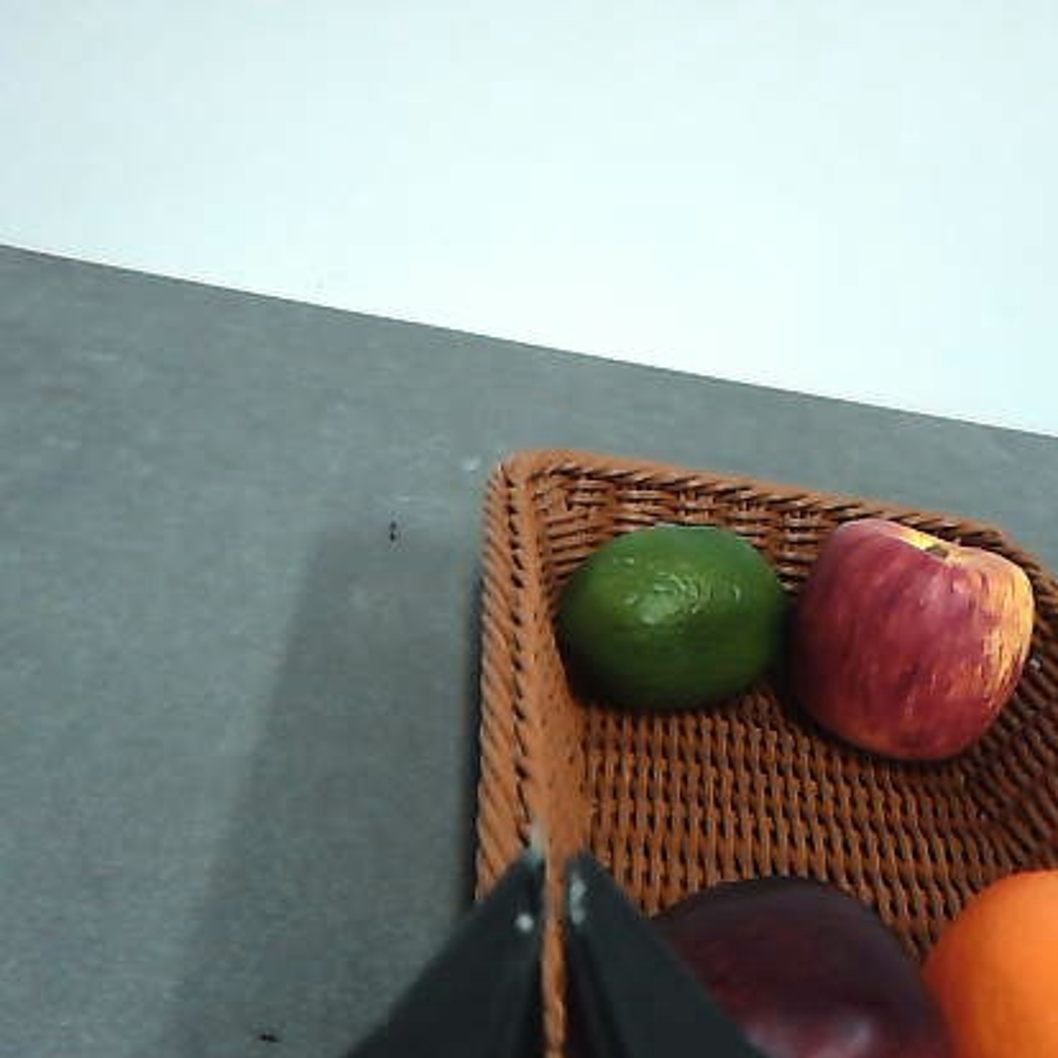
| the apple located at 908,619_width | 0.069 m |
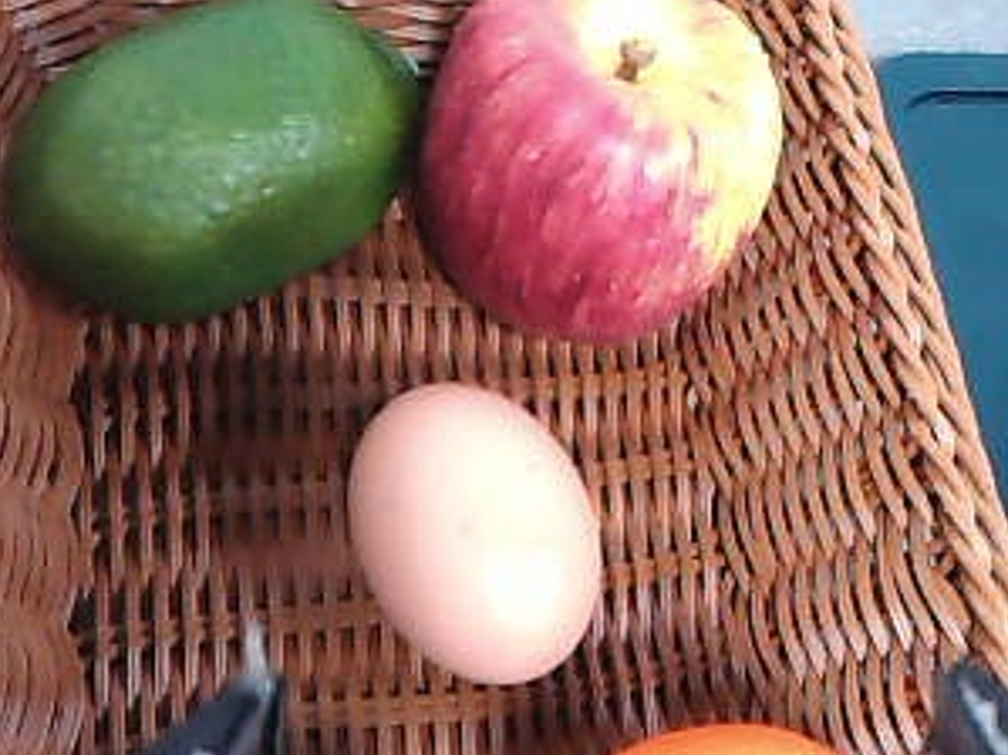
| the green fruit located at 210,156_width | 0.053 m |
